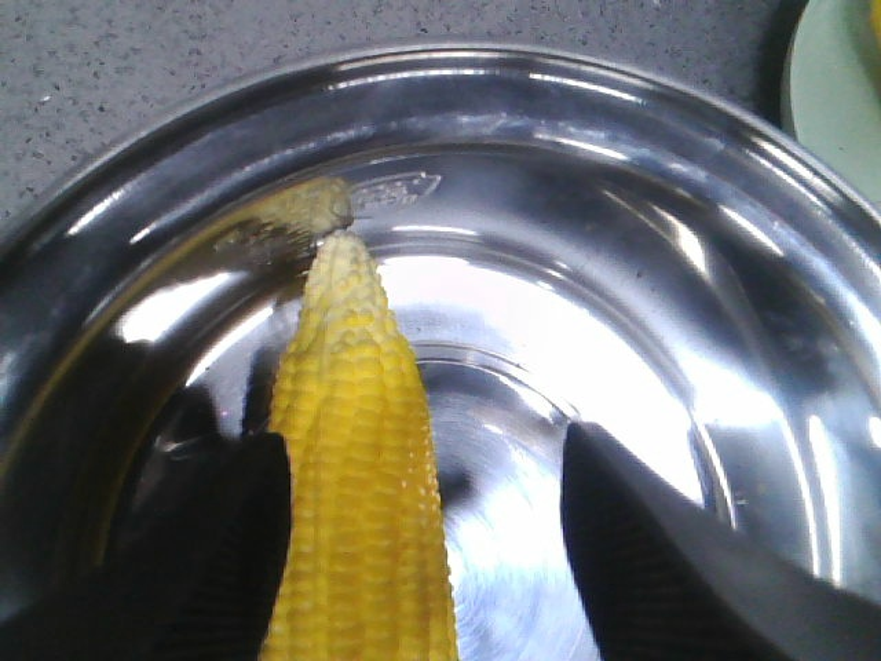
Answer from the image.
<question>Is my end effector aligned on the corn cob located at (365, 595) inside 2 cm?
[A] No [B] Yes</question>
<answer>[A] No</answer>
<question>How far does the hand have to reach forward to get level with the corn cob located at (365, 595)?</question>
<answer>0.5 in</answer>
